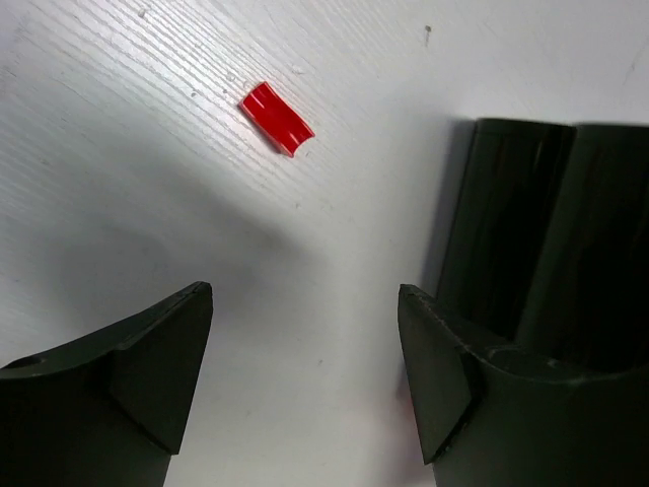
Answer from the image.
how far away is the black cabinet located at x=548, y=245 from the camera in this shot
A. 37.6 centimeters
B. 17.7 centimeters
B. 17.7 centimeters
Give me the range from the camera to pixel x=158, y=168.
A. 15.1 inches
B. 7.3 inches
B. 7.3 inches
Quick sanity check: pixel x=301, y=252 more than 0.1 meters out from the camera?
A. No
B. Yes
B. Yes
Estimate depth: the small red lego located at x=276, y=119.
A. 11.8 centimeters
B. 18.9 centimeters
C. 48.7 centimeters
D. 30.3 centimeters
B. 18.9 centimeters
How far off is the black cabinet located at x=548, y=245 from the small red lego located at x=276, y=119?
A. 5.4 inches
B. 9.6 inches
A. 5.4 inches
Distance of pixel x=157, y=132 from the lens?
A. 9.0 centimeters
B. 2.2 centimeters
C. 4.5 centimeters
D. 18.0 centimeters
D. 18.0 centimeters
